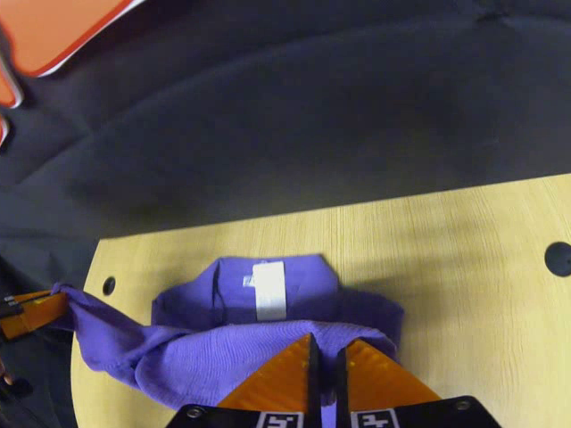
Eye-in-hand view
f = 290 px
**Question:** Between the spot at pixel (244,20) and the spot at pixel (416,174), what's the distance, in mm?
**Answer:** About 273 mm.

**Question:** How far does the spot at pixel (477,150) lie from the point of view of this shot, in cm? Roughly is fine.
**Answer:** Roughly 25 cm from the viewpoint.

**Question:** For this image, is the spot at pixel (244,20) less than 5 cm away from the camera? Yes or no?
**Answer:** No

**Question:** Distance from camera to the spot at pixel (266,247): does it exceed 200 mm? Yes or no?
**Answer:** Yes

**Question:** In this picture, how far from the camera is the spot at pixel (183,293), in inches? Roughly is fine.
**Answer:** 18 in.

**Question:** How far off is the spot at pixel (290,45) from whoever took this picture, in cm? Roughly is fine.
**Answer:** It's 14 cm away.

